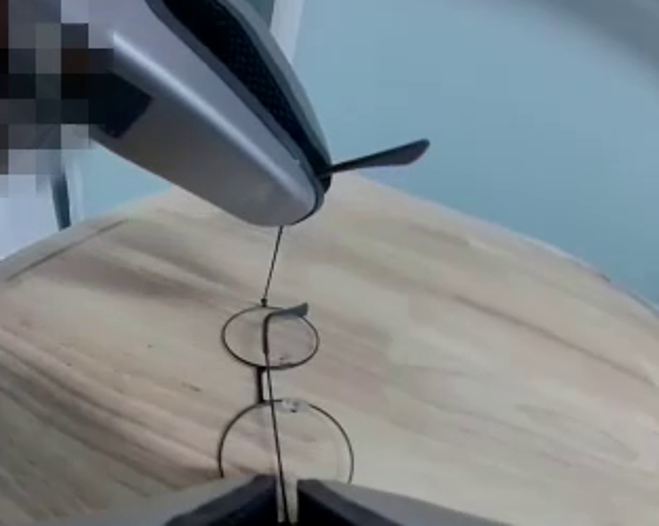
the spot at (66, 402) or the spot at (131, 257) farther away: the spot at (131, 257)
sensor-to-spot at (537, 196) distance: 920 mm
which nearer the spot at (165, 142) vs the spot at (540, 127): the spot at (165, 142)
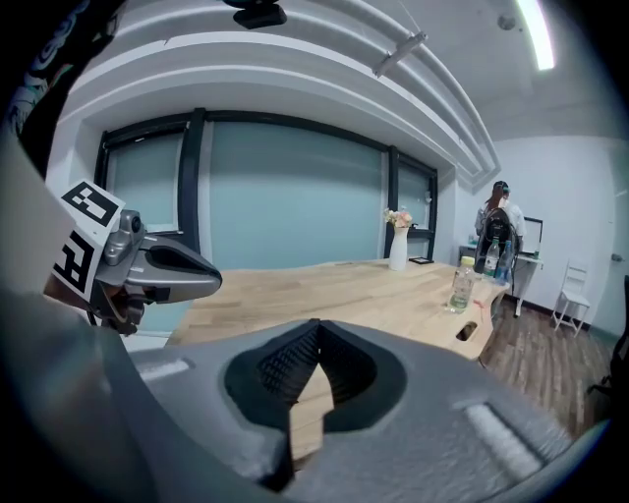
the spot at (383, 194) or the spot at (308, 132) farther away: the spot at (383, 194)
sensor-to-spot at (391, 133) distance: 1026 mm
which nearer the spot at (380, 219) vs the spot at (445, 256): the spot at (380, 219)
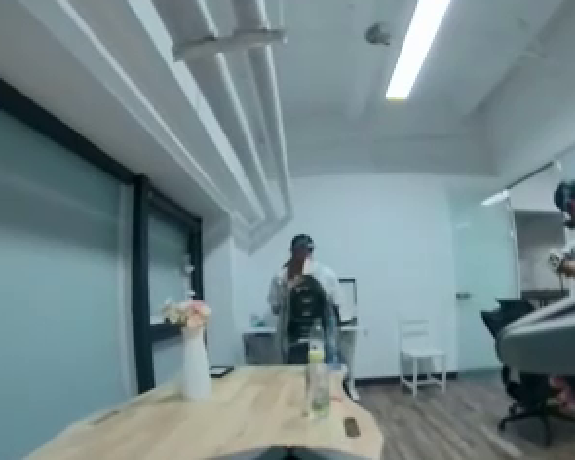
the spot at (494, 229) or the spot at (151, 213) farther away: the spot at (494, 229)
sensor-to-spot at (283, 197) distance: 2926 mm
which nearer the spot at (503, 197) vs the spot at (336, 384): the spot at (336, 384)
